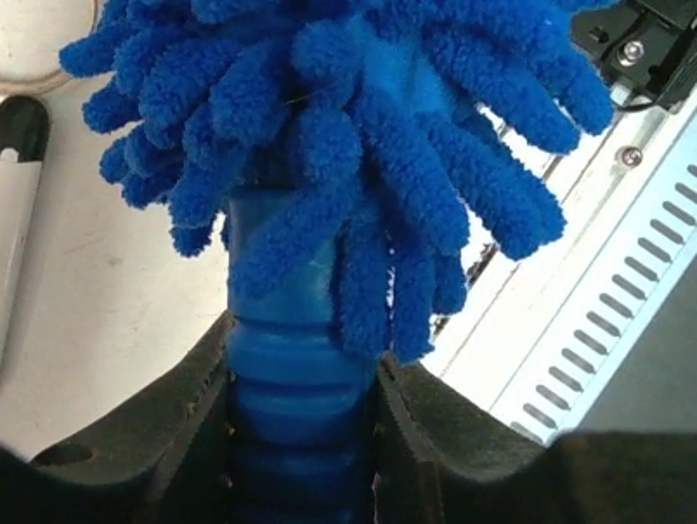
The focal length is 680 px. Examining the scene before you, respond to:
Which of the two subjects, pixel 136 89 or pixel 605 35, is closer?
pixel 136 89

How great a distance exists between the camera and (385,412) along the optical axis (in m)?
0.096

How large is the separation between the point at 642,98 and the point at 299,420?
0.302 metres

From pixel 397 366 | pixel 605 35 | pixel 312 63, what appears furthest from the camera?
pixel 605 35

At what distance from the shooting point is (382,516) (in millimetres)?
99

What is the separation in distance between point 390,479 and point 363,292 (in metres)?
0.029

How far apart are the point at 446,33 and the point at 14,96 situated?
298 millimetres

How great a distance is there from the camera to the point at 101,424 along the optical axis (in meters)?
0.088

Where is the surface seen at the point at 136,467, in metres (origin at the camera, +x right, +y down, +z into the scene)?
(-0.022, 0.021, 0.069)

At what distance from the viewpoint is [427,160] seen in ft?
0.315

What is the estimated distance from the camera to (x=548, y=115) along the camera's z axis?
3.98 inches

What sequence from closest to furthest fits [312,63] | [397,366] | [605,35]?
[312,63]
[397,366]
[605,35]

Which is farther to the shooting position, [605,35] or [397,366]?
[605,35]

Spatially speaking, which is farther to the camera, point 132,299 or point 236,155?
point 132,299

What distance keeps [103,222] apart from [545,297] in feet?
0.742

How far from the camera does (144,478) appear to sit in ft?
0.210

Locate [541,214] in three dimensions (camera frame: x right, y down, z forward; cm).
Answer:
(2.8, -0.7, 10.0)

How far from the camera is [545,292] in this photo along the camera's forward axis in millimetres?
344

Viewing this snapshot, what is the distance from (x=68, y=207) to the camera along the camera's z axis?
0.343m

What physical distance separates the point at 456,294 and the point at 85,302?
275 mm

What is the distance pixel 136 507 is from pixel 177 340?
0.300 metres

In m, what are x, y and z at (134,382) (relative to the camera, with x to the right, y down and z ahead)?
(-0.109, 0.061, 0.341)

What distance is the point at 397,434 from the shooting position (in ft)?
0.280
